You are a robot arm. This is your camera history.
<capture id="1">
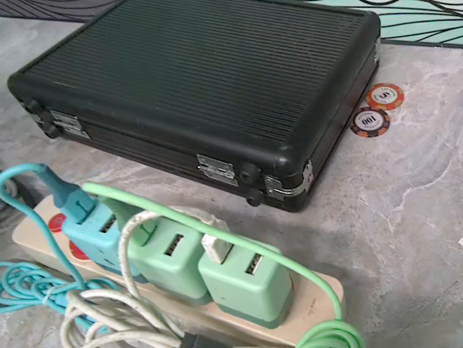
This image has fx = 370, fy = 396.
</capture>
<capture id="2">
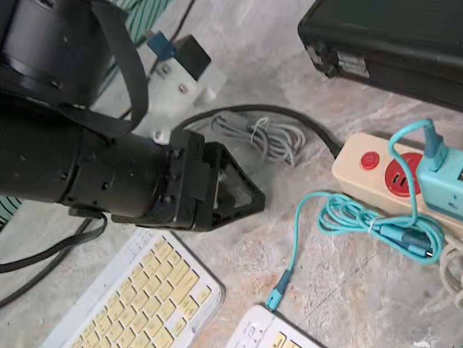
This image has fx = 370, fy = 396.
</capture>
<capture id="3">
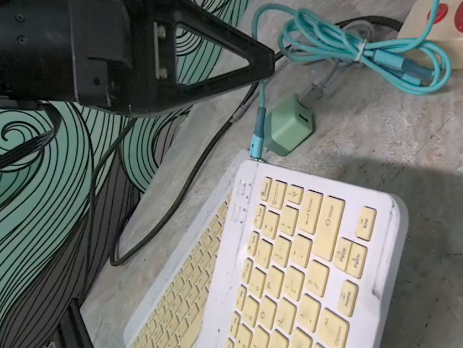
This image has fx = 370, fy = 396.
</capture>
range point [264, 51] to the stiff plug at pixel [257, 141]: 8.4cm.
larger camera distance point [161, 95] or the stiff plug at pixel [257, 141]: The stiff plug at pixel [257, 141].
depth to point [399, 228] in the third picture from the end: 27.0cm.
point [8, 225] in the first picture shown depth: 37.1cm.
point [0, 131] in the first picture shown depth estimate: 46.9cm.
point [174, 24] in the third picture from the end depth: 41.9cm.
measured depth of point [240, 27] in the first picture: 38.9cm.
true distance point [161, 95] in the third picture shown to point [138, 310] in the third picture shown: 30.5cm.
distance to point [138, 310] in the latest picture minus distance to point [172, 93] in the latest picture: 22.9cm.
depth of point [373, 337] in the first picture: 22.4cm.
